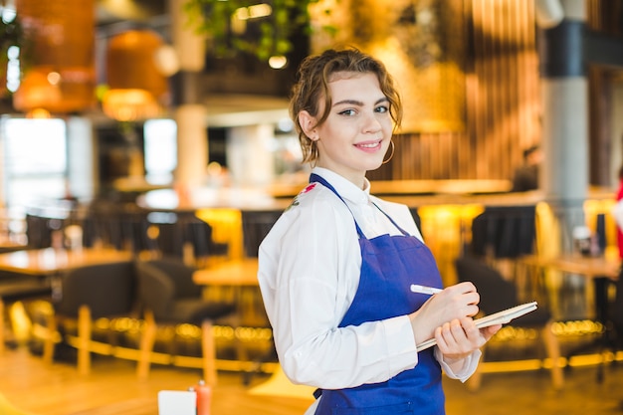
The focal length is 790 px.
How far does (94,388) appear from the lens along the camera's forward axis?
5852 millimetres

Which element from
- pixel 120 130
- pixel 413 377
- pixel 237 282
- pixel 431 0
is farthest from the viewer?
pixel 120 130

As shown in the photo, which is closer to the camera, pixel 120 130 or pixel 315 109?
pixel 315 109

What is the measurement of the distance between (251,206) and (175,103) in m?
5.00

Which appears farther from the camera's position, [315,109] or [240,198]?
[240,198]

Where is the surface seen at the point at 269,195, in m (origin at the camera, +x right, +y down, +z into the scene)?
(-0.72, -0.20, 13.32)

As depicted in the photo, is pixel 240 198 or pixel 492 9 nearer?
pixel 240 198

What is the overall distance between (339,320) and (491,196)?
10468 millimetres

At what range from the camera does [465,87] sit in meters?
13.9

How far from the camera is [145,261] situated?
248 inches

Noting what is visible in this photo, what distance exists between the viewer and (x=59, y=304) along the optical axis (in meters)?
6.53

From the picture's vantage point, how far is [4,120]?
776 inches

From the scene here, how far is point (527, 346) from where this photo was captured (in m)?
6.34

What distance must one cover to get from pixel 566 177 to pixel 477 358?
24.5ft

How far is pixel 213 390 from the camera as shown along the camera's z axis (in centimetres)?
236

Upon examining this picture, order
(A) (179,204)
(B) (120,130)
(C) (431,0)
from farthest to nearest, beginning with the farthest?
(B) (120,130) → (C) (431,0) → (A) (179,204)

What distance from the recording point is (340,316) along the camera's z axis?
143cm

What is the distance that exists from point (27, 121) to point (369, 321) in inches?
824

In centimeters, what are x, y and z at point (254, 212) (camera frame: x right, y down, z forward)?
(-62, 5, 855)

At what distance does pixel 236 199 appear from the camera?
1123 cm

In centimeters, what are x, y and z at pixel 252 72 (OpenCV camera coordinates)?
(-126, -289, 1677)

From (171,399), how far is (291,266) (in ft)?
1.81

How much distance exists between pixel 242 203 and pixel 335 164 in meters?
8.64
